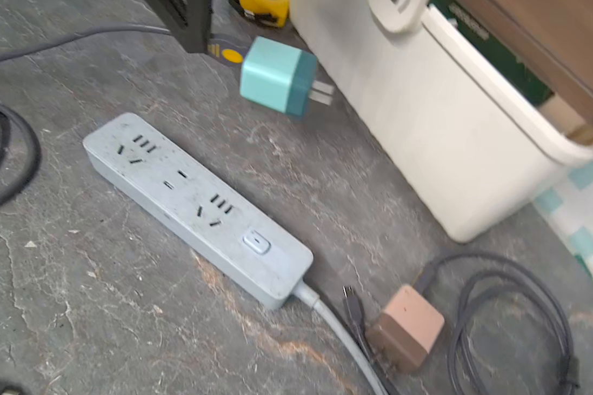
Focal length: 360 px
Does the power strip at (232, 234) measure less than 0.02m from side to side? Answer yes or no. no
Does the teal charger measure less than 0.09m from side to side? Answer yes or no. yes
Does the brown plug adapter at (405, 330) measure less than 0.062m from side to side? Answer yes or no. yes
